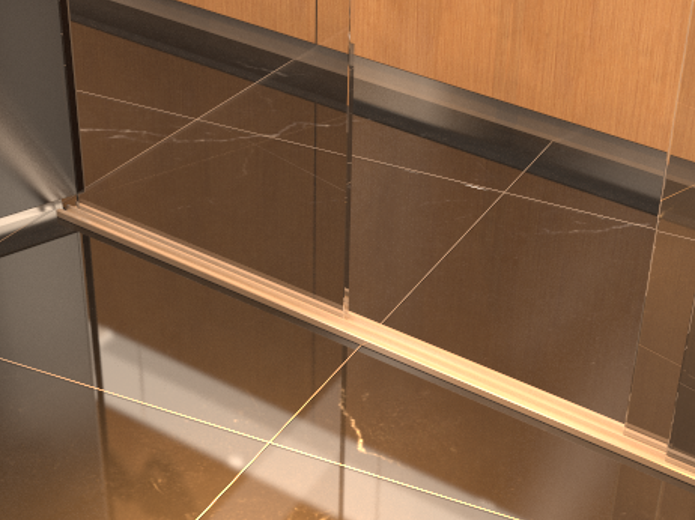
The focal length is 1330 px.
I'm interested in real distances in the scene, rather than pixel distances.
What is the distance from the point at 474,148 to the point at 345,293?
3.63 feet

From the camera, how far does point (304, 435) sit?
2.76m

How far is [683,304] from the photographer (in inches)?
99.7

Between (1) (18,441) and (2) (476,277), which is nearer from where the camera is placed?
(1) (18,441)

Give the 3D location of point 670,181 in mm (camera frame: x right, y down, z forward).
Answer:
(600, -149, 2448)

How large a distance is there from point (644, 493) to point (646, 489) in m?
0.02

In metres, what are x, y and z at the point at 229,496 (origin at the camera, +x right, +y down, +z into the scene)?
(-0.23, 0.46, 2.59)

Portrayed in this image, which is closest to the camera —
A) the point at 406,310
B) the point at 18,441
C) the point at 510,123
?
the point at 18,441

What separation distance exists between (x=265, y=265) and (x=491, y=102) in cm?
128

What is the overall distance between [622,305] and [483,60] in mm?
1146

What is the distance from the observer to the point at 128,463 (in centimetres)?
267

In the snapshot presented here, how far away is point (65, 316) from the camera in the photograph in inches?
124

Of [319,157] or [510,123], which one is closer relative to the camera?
[319,157]

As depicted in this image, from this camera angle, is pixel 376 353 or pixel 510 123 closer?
pixel 376 353

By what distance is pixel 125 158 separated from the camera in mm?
3391

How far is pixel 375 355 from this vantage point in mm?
3031

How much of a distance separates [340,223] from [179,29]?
22.5 inches

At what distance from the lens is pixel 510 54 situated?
159 inches

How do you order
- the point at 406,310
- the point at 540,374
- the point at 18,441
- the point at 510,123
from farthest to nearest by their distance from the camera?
the point at 510,123
the point at 406,310
the point at 540,374
the point at 18,441

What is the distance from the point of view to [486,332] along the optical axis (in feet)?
10.3

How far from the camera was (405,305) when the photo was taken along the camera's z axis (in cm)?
323

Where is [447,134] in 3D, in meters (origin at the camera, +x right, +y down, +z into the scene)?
(0.31, -0.39, 4.13)

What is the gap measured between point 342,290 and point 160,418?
1.77ft
